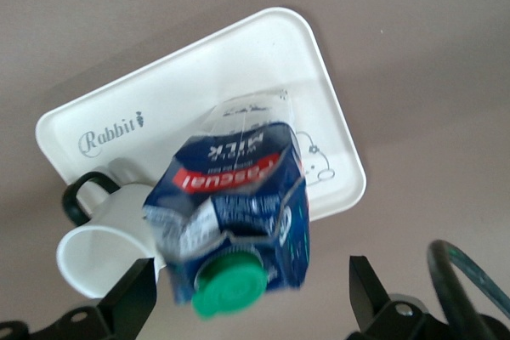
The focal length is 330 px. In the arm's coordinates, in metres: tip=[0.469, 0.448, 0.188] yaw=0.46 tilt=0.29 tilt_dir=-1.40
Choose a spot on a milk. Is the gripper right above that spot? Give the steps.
Milk: at (234, 213)
Where the gripper would land: (252, 262)
Offset right in the image ≈ -0.005 m
Offset up in the image ≈ 0.038 m
Image right, in the arm's axes = (cos(yaw), sin(yaw)) = (cos(0.46), sin(0.46)) = (0.896, 0.444)
Image up, in the arm's axes = (-sin(yaw), cos(yaw)) = (-0.444, 0.896)
Move = offset right × image right + offset up × image up = -0.005 × (0.896, 0.444) + 0.038 × (-0.444, 0.896) = (-0.021, 0.032) m
New position = tip + move = (0.469, 0.448) + (-0.021, 0.032) = (0.448, 0.480) m
Length of the move = √((-0.021)² + 0.032²) = 0.038 m
Lined up (within 0.02 m)? 0.038 ≥ 0.02, so no
